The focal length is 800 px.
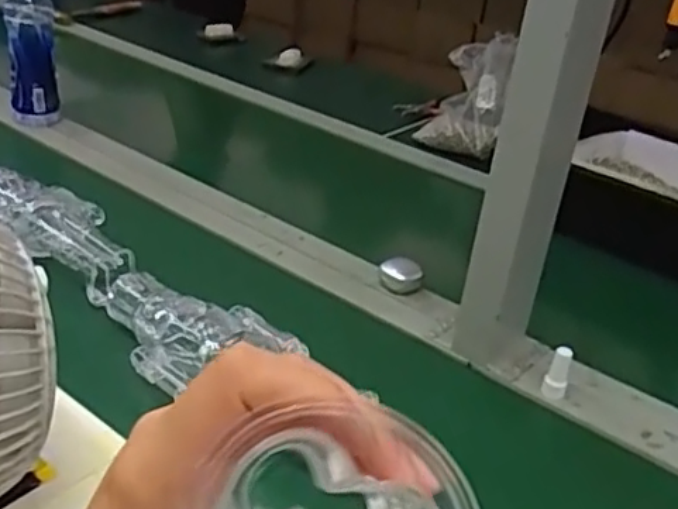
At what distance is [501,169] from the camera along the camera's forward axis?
70.4cm

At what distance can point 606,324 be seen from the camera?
1037 mm

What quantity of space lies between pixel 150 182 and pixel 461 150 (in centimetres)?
47.1

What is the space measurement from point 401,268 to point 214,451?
68.5 centimetres

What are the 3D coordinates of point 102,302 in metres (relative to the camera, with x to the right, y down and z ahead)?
(-0.237, 0.048, 0.783)

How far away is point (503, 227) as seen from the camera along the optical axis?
2.383 feet

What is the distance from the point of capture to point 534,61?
2.095 ft

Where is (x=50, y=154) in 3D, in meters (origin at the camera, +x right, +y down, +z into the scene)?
(-0.410, -0.142, 1.107)

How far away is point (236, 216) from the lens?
103.0 cm

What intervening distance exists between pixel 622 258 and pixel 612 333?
10.1 centimetres

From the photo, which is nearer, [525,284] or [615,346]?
[525,284]

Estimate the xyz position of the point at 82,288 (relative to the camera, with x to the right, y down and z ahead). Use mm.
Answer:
(-259, 34, 792)

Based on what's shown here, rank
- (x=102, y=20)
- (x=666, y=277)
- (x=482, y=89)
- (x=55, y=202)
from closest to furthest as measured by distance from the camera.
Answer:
1. (x=55, y=202)
2. (x=666, y=277)
3. (x=482, y=89)
4. (x=102, y=20)

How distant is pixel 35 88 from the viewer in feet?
3.85

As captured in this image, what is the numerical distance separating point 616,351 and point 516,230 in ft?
1.32

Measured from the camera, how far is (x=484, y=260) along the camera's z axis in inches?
29.51

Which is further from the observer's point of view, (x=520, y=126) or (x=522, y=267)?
(x=522, y=267)

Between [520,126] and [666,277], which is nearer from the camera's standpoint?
[520,126]

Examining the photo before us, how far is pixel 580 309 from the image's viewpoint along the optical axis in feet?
3.43

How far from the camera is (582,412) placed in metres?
0.73

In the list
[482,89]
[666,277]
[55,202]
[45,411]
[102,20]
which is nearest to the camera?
[45,411]

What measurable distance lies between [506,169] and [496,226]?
56 millimetres

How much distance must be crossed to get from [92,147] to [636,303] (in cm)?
81.5
